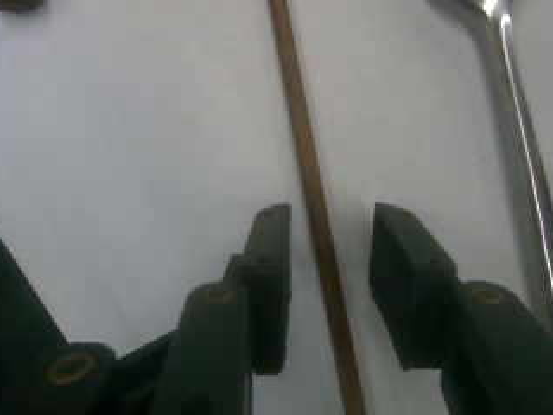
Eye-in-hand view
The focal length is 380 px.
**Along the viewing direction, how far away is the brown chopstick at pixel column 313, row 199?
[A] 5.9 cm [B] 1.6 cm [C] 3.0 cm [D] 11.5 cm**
D

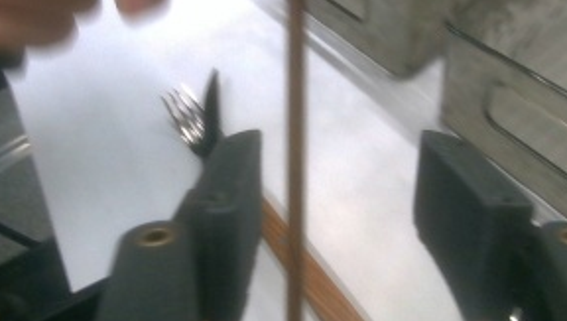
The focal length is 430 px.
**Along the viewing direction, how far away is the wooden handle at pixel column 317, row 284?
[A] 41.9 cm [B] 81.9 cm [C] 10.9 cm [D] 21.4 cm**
D

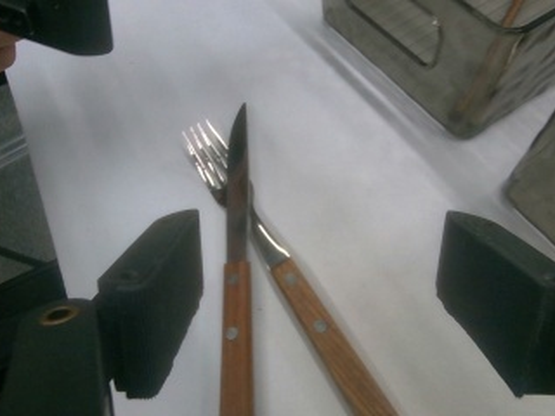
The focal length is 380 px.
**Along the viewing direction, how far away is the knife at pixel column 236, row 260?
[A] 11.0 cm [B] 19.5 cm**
B

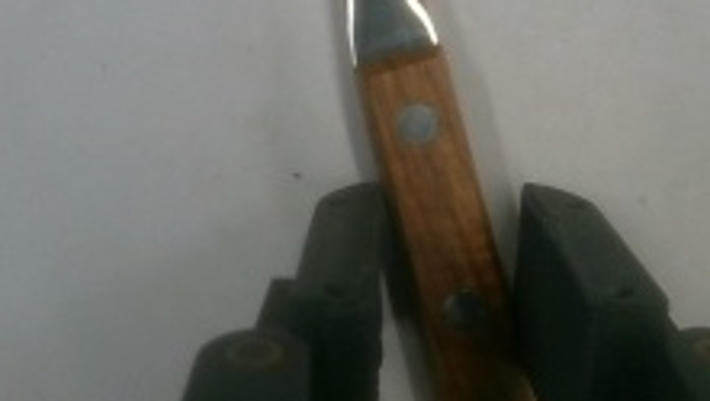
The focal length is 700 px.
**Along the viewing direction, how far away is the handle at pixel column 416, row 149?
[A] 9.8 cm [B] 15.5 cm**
A

